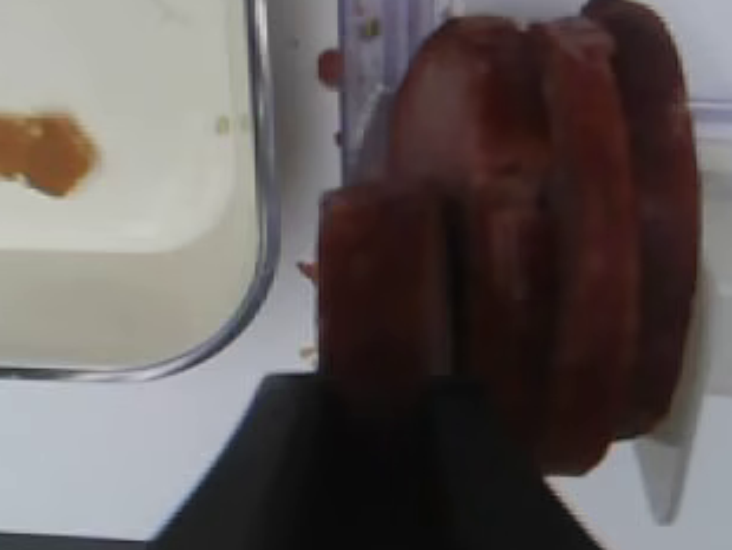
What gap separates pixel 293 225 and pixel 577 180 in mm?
83

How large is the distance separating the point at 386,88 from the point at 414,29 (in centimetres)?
1.1

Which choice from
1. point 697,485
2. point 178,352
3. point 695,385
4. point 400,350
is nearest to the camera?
point 400,350

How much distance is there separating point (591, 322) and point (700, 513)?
11.4 cm

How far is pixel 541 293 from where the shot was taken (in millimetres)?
130

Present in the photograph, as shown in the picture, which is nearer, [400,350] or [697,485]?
[400,350]

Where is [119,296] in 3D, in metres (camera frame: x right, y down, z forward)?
(-0.043, 0.004, 0.201)

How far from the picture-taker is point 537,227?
13.0 centimetres

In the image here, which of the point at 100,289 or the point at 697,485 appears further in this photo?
the point at 697,485

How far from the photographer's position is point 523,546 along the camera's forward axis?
86mm

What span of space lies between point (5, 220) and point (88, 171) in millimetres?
19

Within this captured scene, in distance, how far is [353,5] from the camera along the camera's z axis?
181 mm

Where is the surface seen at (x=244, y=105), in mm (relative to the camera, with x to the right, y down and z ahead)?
(-20, -28, 190)

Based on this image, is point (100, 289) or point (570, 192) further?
point (100, 289)

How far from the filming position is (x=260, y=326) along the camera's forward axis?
216 mm

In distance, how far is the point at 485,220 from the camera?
12.9 cm

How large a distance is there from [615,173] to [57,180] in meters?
0.108

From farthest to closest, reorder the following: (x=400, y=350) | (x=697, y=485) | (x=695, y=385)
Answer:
(x=697, y=485) → (x=695, y=385) → (x=400, y=350)

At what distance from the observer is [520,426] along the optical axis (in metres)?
0.132

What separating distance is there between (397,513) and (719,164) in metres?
0.096

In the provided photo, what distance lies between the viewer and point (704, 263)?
14.9cm

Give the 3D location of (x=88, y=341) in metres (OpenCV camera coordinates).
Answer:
(-0.046, 0.011, 0.195)

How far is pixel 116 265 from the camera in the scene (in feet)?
0.674
